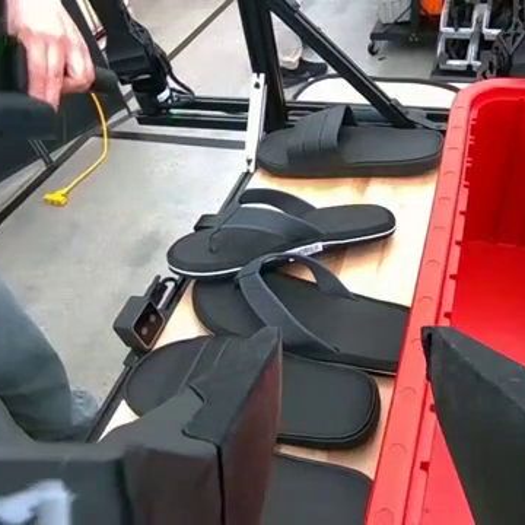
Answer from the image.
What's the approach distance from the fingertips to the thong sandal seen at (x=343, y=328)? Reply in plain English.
To be level with the thong sandal seen at (x=343, y=328), the gripper must still advance 36.2 cm.
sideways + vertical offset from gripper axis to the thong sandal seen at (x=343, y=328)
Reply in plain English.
The sideways and vertical offset from the gripper's axis to the thong sandal seen at (x=343, y=328) is 2.7 cm right and 18.9 cm down.
